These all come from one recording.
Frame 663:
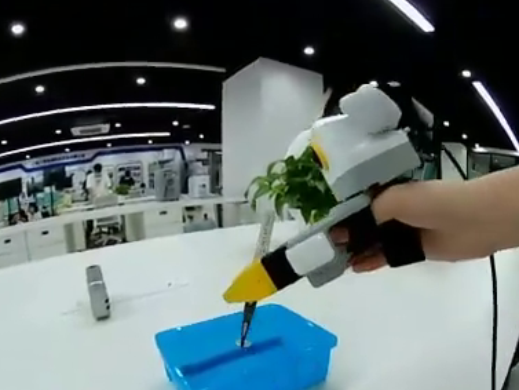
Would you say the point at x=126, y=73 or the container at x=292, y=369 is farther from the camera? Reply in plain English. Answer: Seen from the camera, of the point at x=126, y=73 and the container at x=292, y=369 the further one is the point at x=126, y=73.
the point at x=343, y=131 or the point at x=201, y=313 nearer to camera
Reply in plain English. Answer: Of the point at x=343, y=131 and the point at x=201, y=313, the one in front from the camera's view is the point at x=343, y=131.
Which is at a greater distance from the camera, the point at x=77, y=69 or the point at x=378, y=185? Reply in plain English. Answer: Of the point at x=77, y=69 and the point at x=378, y=185, the more remote from the camera is the point at x=77, y=69.
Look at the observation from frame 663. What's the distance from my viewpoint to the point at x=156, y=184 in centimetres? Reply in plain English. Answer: The point at x=156, y=184 lies at roughly 330 centimeters from the camera.
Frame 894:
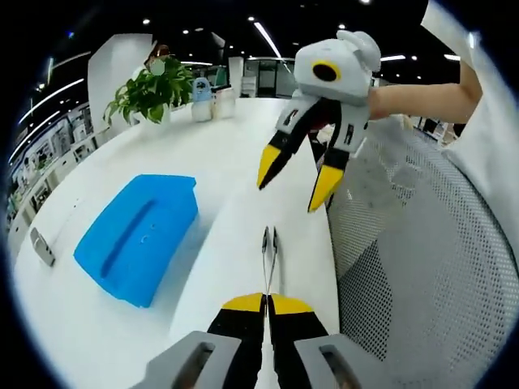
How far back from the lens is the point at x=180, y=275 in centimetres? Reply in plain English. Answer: The point at x=180, y=275 sits 16 centimeters from the camera.
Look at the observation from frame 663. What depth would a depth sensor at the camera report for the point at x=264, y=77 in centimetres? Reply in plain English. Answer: The range from the camera to the point at x=264, y=77 is 307 centimeters.
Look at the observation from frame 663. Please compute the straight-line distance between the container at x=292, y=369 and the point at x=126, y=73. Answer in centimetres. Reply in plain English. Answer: A string stretched from the container at x=292, y=369 to the point at x=126, y=73 would measure 443 centimeters.
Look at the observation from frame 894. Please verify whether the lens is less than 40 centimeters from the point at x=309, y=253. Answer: yes
